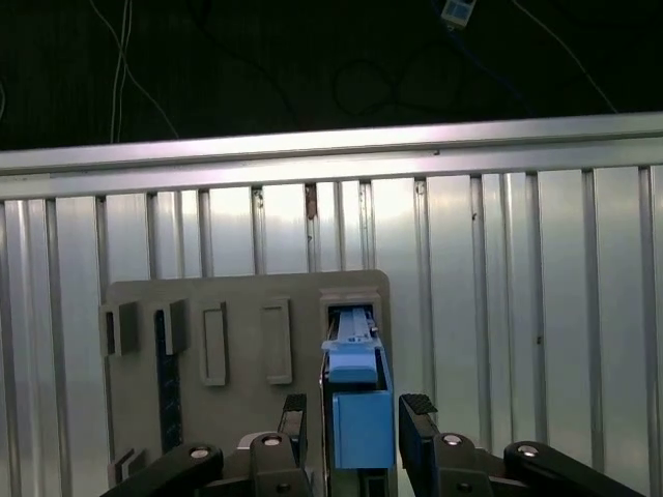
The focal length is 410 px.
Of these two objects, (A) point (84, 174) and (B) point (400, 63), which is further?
(B) point (400, 63)

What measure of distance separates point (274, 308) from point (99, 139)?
1129 millimetres

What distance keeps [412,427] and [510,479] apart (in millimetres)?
32

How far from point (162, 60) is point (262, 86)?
0.301 m

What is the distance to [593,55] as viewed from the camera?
1082 mm

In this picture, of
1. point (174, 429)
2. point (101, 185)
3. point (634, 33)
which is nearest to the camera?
point (174, 429)

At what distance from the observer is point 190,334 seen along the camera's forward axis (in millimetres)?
297

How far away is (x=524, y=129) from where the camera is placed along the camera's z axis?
0.294 meters

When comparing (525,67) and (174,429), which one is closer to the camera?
(174,429)

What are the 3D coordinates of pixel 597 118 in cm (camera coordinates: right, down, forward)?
(19.2, -9.6, 29.1)

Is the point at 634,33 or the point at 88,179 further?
the point at 634,33

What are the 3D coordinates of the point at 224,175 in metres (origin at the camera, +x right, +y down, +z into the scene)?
(-0.078, -0.058, 0.306)

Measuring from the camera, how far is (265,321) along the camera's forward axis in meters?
0.289

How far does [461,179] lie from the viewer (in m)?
0.299

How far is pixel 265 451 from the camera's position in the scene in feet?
0.345

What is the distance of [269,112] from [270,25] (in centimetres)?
24.1

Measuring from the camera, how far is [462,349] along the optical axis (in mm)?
300

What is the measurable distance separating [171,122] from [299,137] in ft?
3.235

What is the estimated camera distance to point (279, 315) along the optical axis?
0.946 feet

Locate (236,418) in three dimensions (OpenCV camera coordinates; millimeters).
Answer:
(-67, 121, 298)

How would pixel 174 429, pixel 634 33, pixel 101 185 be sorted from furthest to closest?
pixel 634 33
pixel 101 185
pixel 174 429

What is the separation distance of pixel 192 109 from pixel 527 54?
36.45 inches

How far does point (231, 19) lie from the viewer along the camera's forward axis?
3.715 ft
